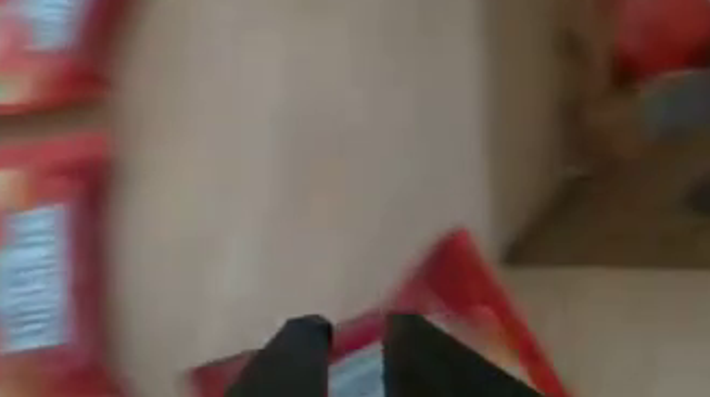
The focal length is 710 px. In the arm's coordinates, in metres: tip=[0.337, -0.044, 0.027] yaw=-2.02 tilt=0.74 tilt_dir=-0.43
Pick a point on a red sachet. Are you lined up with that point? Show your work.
Red sachet: pixel (461, 300)
Going straight down, the gripper lands at: (338, 358)
Gap right in the picture ≈ 0.024 m
Gap up in the picture ≈ 0.010 m
Picture right, in the arm's axes = (cos(yaw), sin(yaw)) = (cos(-2.02), sin(-2.02)) = (-0.434, -0.901)
Picture up, in the arm's axes = (-sin(yaw), cos(yaw)) = (0.901, -0.434)
Move = gap right × picture right + gap up × picture up = 0.024 × (-0.434, -0.901) + 0.010 × (0.901, -0.434) = (-0.001, -0.026) m
Goal = tip + move = (0.337, -0.044) + (-0.001, -0.026) = (0.336, -0.070) m
Distance to move = √((-0.001)² + (-0.026)²) = 0.026 m
Lined up (within 0.02 m)? 0.026 ≥ 0.02, so no
